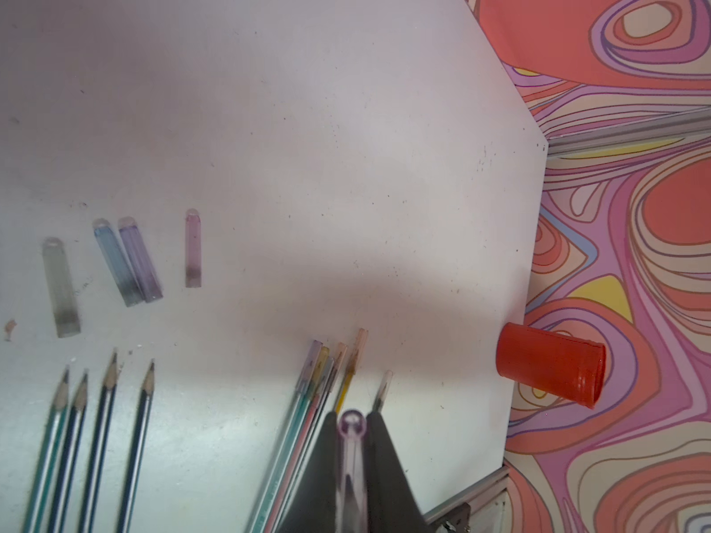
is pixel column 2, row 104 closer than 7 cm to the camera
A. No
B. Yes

A.

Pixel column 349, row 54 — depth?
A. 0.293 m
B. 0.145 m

A.

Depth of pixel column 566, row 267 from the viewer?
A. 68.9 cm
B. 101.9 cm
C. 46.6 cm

A.

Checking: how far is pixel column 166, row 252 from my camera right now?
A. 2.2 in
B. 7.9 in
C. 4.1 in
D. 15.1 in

B.

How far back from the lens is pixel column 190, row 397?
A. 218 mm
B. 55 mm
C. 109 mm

A.

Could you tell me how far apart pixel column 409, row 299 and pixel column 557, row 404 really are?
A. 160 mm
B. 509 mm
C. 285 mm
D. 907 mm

B.

